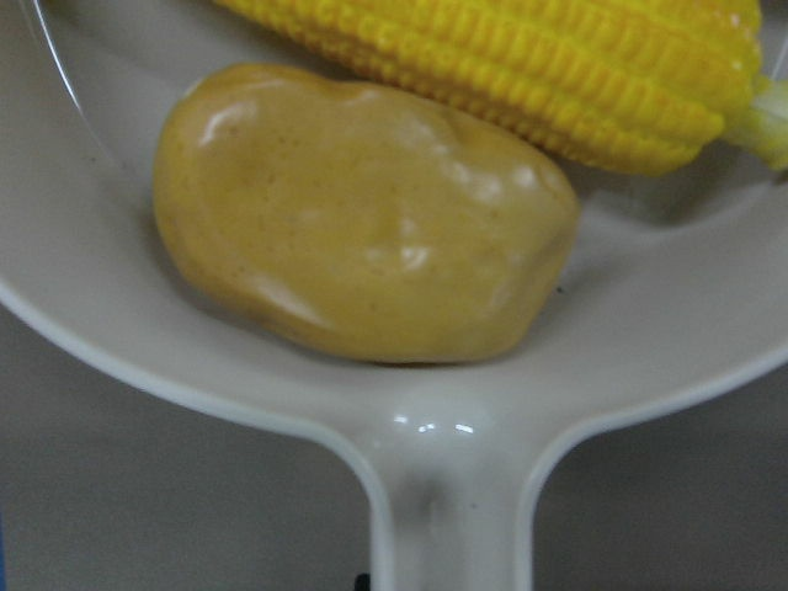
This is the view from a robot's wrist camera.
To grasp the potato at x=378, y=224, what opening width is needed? approximately 5.6 cm
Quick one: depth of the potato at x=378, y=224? approximately 11.6 cm
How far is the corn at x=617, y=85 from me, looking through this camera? approximately 11.2 cm
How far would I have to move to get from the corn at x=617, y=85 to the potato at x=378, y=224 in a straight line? approximately 5.4 cm
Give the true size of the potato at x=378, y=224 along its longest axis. approximately 8.9 cm
